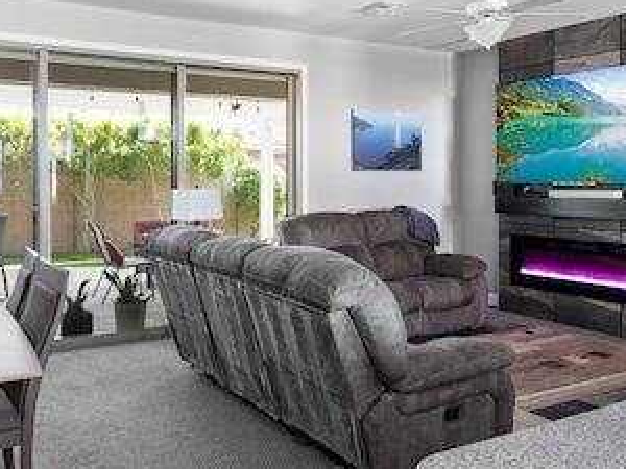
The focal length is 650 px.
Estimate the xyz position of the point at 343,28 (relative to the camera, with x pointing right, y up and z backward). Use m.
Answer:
(0.25, 1.86, -5.86)

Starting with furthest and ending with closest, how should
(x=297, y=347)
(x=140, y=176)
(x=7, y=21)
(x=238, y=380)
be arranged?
(x=140, y=176)
(x=7, y=21)
(x=238, y=380)
(x=297, y=347)

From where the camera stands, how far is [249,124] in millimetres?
6011

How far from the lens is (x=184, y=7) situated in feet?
16.2

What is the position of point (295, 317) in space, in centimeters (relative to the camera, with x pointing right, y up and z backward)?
(-9, -34, -276)

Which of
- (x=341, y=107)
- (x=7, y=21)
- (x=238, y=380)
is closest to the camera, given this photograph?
(x=238, y=380)

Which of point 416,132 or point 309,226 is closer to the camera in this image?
point 309,226

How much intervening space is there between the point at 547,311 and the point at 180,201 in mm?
3553

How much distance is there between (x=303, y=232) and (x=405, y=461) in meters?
2.98

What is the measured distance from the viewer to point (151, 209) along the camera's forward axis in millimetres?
5458

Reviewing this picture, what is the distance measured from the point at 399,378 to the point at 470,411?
48 cm

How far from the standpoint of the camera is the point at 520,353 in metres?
5.20

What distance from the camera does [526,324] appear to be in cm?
625

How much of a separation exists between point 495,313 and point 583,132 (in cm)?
189

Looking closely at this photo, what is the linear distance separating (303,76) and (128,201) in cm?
205

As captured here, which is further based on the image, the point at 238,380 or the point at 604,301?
the point at 604,301

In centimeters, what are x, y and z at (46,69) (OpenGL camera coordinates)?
(-206, 127, -475)

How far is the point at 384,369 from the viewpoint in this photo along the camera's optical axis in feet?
8.68

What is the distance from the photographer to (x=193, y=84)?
5569 mm

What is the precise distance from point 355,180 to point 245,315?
3536 mm

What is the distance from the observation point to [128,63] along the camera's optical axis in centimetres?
520

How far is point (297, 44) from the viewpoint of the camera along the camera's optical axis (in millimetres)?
6032
